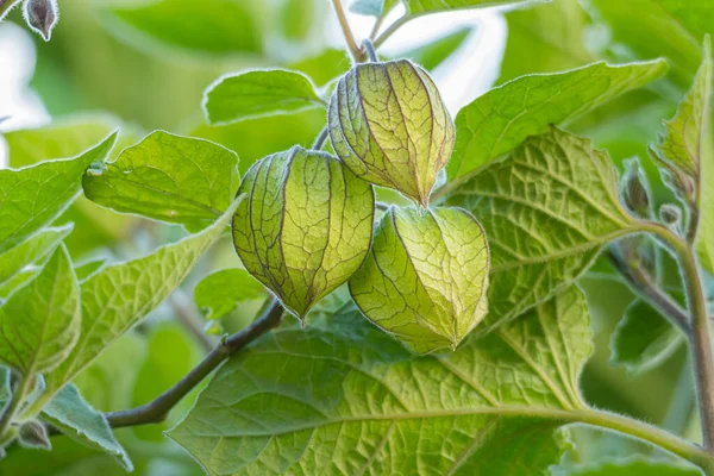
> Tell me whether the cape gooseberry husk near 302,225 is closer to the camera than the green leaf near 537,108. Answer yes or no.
yes
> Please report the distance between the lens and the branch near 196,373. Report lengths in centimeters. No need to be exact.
33 centimeters
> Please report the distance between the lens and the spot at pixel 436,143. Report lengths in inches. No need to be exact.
12 inches
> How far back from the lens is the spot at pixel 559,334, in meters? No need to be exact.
0.36 meters
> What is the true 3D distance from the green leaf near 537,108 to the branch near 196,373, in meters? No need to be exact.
0.11 meters
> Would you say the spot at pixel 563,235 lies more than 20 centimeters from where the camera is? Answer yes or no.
yes
